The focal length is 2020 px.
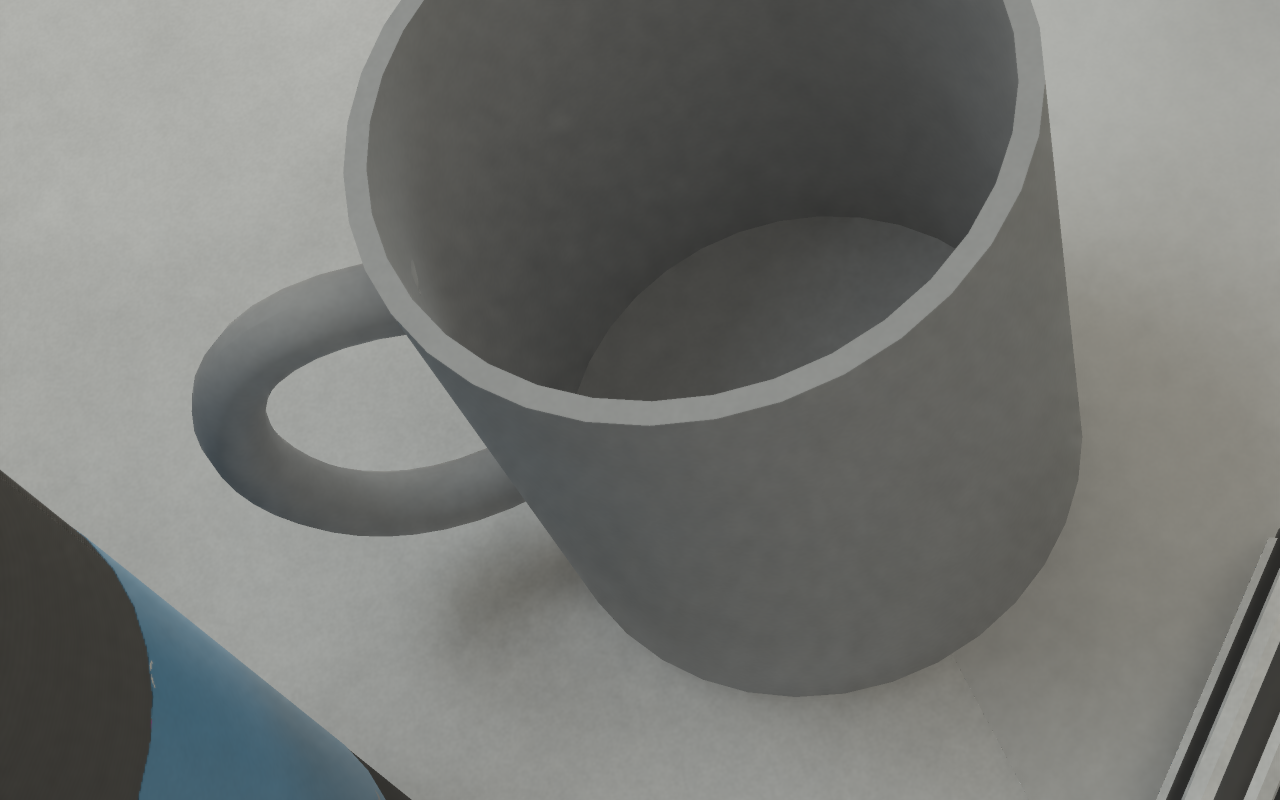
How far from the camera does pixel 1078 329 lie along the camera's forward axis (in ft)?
1.055

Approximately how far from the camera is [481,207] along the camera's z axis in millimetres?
287

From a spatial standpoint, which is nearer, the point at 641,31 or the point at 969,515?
the point at 969,515

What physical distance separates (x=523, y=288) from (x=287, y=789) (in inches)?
3.91

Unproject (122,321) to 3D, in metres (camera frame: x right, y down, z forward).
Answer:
(-0.094, -0.014, 0.368)

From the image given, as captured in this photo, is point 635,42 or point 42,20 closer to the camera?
point 635,42

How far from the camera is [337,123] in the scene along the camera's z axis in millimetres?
376

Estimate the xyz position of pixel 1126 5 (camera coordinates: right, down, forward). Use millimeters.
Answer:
(84, -68, 347)

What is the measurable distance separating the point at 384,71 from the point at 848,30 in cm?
7.1

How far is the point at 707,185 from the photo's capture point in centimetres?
32.6

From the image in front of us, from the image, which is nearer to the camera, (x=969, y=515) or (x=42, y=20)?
(x=969, y=515)

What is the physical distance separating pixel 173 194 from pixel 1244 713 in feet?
0.705

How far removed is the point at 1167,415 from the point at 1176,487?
1.2 centimetres

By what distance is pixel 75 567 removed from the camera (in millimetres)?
194

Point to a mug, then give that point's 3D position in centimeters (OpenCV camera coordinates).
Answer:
[706,274], at (1.1, -2.1, 33.8)

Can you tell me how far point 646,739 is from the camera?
30.9 centimetres

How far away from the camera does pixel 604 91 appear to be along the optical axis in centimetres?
29.6

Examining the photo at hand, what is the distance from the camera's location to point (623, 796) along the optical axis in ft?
1.002
